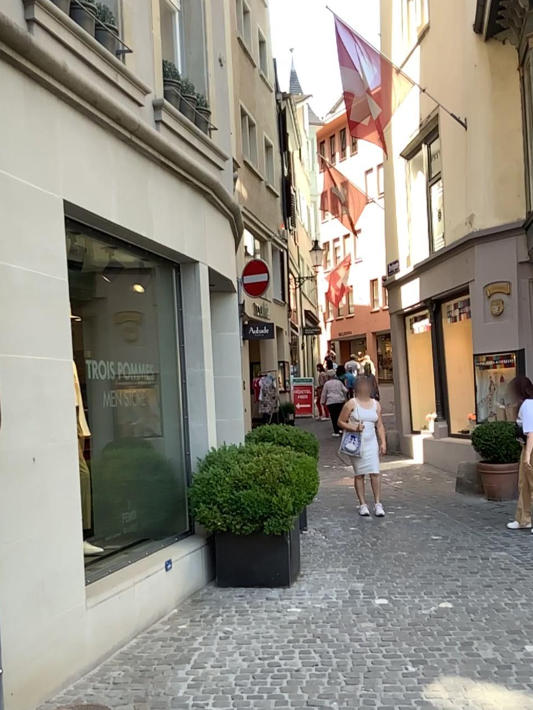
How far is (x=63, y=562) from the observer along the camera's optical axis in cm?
473

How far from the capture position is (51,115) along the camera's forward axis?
5.02 m

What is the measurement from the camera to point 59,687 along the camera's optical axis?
4617 millimetres

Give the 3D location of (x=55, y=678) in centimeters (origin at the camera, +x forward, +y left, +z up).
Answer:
(460, 112, -172)

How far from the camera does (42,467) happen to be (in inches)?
183

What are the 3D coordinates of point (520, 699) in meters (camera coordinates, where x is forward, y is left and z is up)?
(4.22, -1.25, -1.70)

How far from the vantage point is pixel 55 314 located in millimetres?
4860

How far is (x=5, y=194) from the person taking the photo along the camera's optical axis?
179 inches

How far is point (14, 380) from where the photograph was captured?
4528 millimetres

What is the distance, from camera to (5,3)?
4.60m

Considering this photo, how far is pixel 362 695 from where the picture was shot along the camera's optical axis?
438 cm
